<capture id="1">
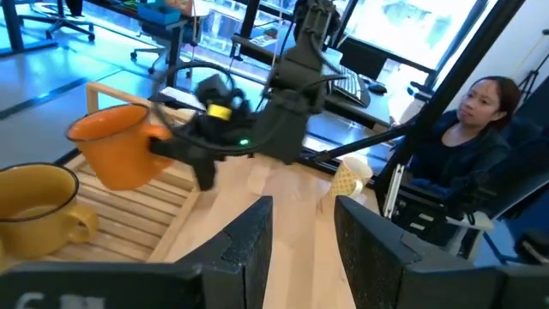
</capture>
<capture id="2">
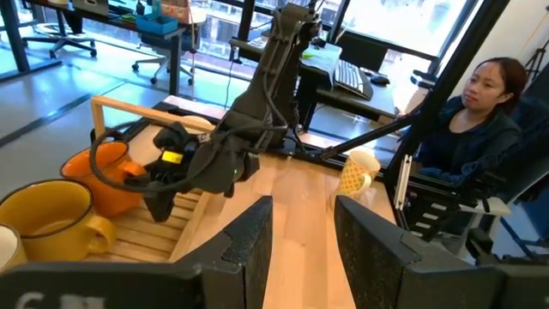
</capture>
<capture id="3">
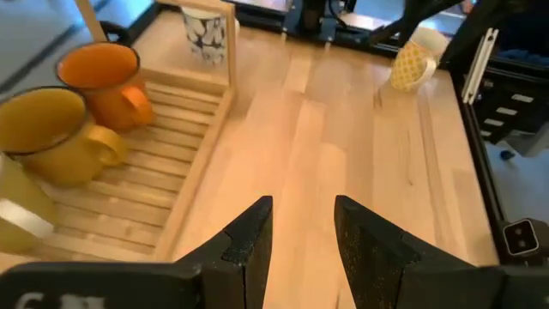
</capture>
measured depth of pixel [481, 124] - 29.6 inches
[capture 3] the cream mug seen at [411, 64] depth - 21.6 inches
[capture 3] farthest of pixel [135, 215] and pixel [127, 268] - pixel [135, 215]
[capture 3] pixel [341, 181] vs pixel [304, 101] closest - pixel [341, 181]
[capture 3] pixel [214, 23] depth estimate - 19.9 inches
